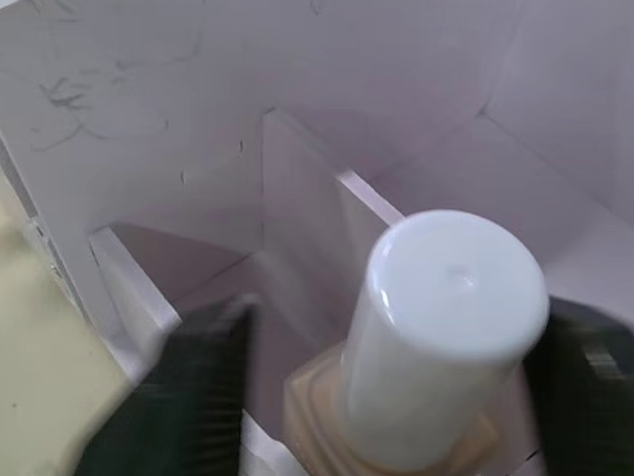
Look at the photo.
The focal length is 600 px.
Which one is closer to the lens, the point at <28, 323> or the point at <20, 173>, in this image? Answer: point at <20, 173>
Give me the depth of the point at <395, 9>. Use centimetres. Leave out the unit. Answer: 16.4
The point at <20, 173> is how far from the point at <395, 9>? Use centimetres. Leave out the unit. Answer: 10.3
